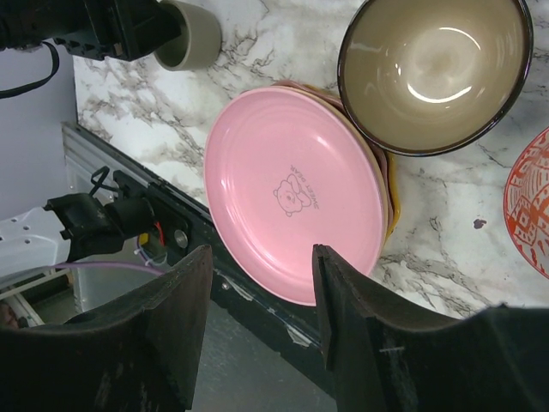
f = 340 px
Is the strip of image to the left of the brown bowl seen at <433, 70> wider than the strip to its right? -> yes
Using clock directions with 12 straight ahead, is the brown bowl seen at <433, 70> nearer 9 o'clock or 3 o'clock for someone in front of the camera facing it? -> 9 o'clock
